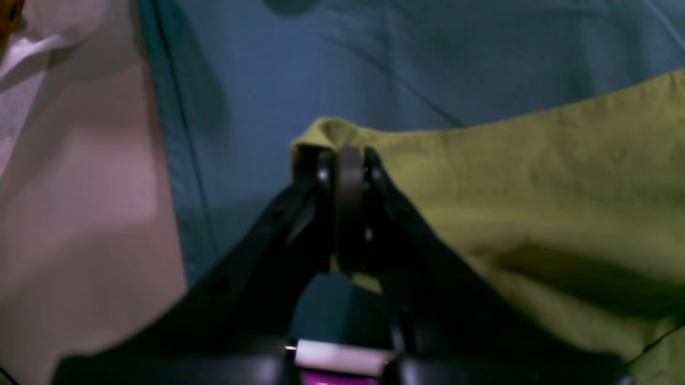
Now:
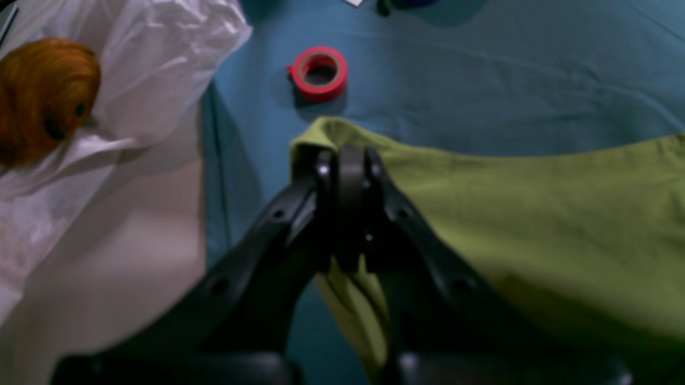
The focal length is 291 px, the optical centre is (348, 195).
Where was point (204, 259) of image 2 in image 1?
[167, 180]
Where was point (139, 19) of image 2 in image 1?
out of view
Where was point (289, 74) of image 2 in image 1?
out of view
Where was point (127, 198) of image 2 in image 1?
[61, 109]
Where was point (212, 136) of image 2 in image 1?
[154, 29]
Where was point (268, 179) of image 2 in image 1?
[234, 87]
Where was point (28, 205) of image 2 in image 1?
out of view
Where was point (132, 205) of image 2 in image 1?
[69, 119]
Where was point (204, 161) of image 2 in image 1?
[150, 63]
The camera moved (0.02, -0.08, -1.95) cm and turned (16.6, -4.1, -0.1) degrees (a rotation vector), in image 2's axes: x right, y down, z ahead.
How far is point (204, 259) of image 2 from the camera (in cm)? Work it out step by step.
In image 1: (167, 180)
Lens distortion: small
Corrected for the turn = (167, 180) rotated by (-16.6, 4.1, 0.1) degrees = (190, 264)
Parallax in x = 190 - 204 = -14 px
Pixels from centre = 190 - 348 = -158 px
Depth = (focal length × move right - pixels from centre × move ahead) / parallax = (291 × 0.02 - (-158) × (-1.95)) / (-14) = (5.82 - 308.1) / (-14) = -302.28 / (-14) = 21.6 cm
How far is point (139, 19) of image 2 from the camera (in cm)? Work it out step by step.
In image 1: out of view, so can't triangulate
Estimated depth ≈ 19.5 cm
